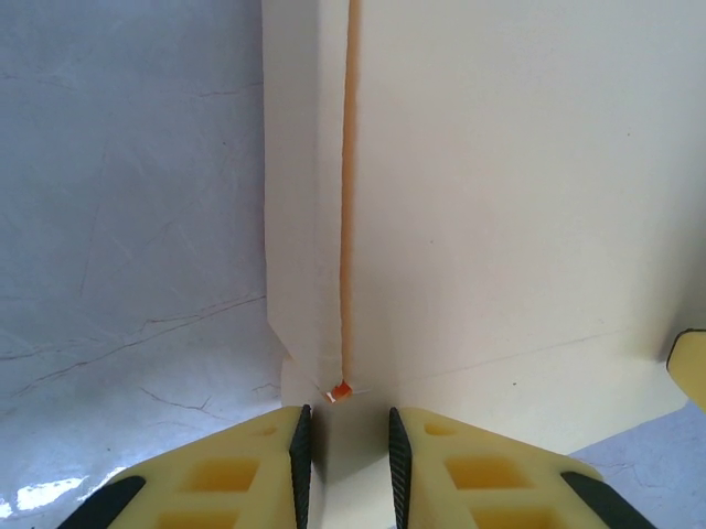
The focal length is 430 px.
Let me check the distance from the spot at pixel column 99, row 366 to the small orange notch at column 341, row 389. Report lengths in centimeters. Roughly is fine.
6 centimetres
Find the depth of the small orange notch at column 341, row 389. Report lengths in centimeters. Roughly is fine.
9 centimetres
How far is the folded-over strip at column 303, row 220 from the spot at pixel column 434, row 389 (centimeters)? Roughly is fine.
5 centimetres
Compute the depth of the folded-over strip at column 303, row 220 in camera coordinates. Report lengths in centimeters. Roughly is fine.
8 centimetres
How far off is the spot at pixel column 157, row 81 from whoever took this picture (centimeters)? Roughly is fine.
10 centimetres
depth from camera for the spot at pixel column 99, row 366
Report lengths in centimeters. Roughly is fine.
10 centimetres
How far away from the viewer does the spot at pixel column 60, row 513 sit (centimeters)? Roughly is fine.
10 centimetres
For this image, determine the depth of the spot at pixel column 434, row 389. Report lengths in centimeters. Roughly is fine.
10 centimetres
